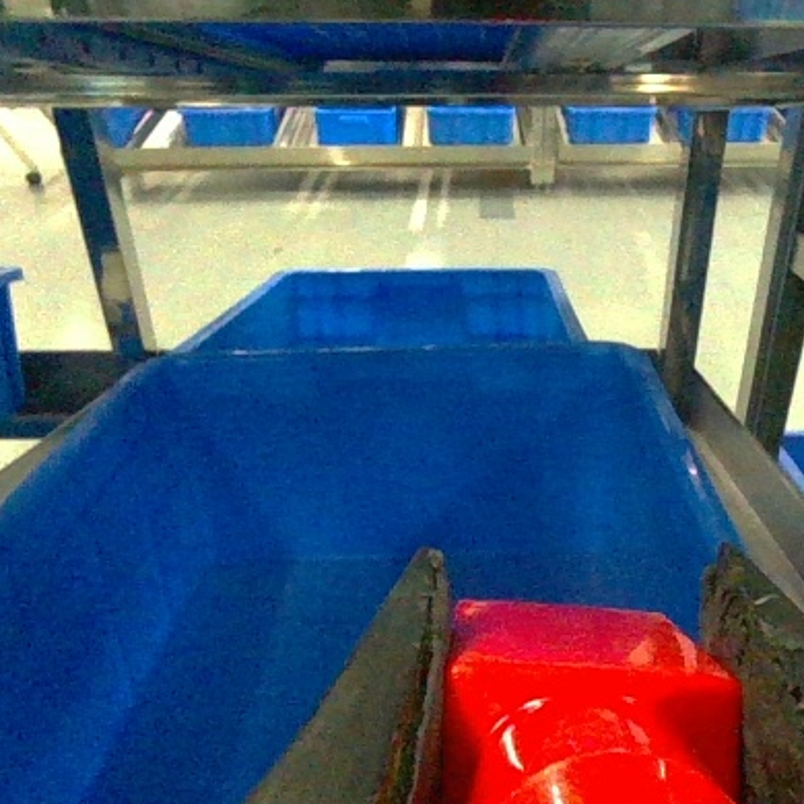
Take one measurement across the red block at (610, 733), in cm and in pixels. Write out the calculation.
True span ≈ 2.9 cm
Endpoints: (448, 733), (739, 733)
Apparent span = 739 − 448 = 291 px
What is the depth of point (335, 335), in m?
1.008
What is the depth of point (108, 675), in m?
0.453
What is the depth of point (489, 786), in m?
0.074
